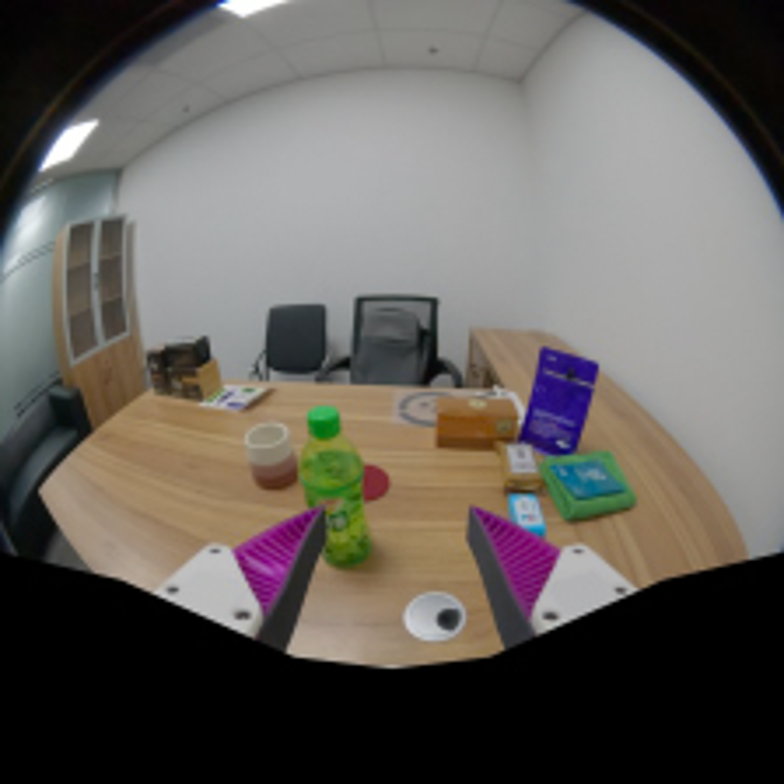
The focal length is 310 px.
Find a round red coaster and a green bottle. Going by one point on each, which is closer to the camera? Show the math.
Round red coaster: pixel (376, 484), depth ~ 46.5 cm
Green bottle: pixel (334, 495), depth ~ 28.0 cm
Depths: 28.0 < 46.5
Closer: green bottle
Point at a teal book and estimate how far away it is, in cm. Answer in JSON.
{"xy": [586, 491], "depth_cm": 37.5}
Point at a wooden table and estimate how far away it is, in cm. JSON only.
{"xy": [159, 467], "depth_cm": 45.7}
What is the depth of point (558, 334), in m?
1.38
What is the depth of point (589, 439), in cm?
56.5
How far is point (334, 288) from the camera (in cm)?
173.3
